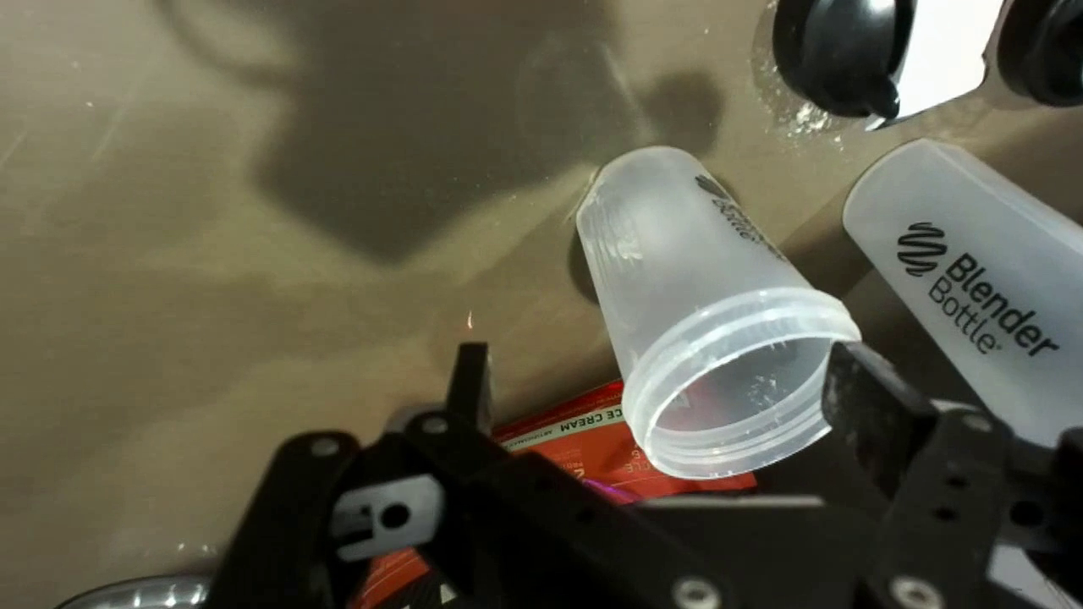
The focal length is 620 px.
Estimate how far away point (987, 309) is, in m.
0.269
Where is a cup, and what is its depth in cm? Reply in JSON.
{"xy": [678, 237], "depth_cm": 24.6}
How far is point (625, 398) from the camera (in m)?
0.231
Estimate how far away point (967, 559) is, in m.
0.074
